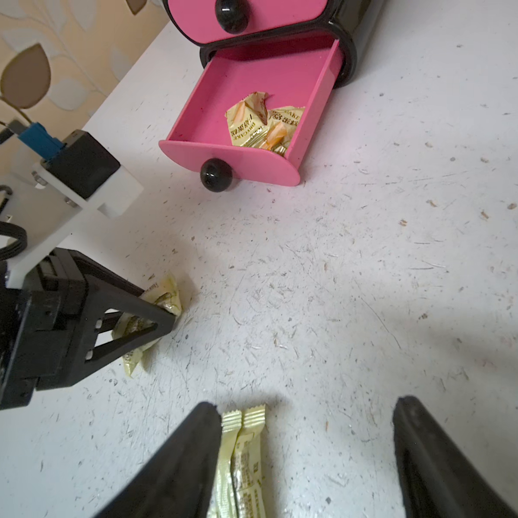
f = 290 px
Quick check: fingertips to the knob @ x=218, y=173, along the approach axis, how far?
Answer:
0.22 metres forward.
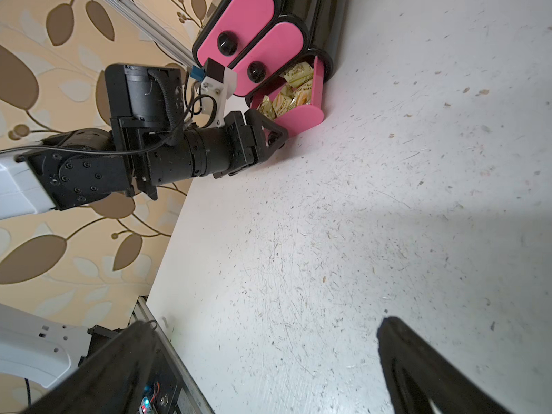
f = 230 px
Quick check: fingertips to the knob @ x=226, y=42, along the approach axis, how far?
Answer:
0.36 metres forward.
